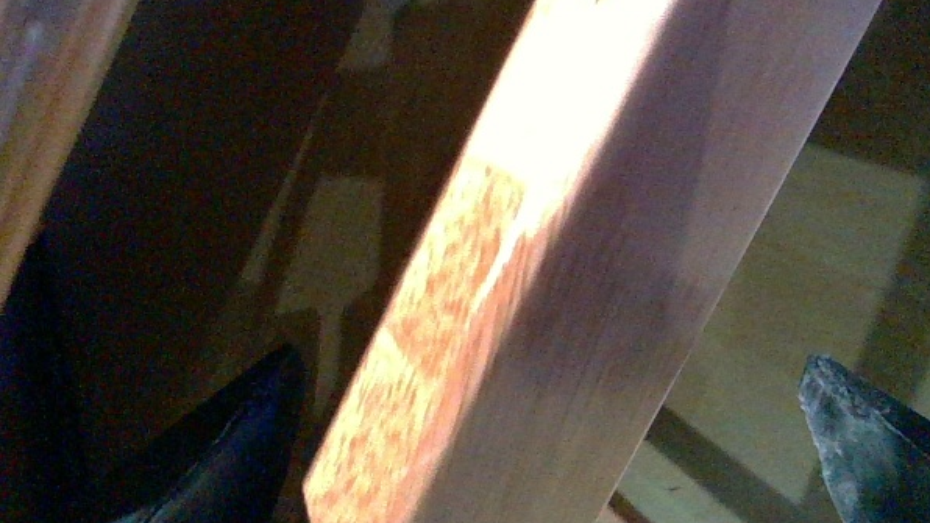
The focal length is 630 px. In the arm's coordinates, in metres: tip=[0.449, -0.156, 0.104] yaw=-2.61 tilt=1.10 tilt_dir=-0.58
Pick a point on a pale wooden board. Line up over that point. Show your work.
Pale wooden board: pixel (624, 175)
Going straight down, the gripper lands at: (553, 375)
Gap right in the image ≈ 0.027 m
Gap up in the image ≈ 0.017 m
Image right, in the arm's axes = (cos(yaw), sin(yaw)) = (cos(-2.61), sin(-2.61)) = (-0.862, -0.507)
Image up, in the arm's axes = (-sin(yaw), cos(yaw)) = (0.507, -0.862)
Move = gap right × image right + gap up × image up = 0.027 × (-0.862, -0.507) + 0.017 × (0.507, -0.862) = (-0.015, -0.028) m
Goal = tip + move = (0.449, -0.156) + (-0.015, -0.028) = (0.434, -0.184) m
Length of the move = √((-0.015)² + (-0.028)²) = 0.032 m
Lined up to begin with (within 0.02 m)? 0.032 ≥ 0.02, so no
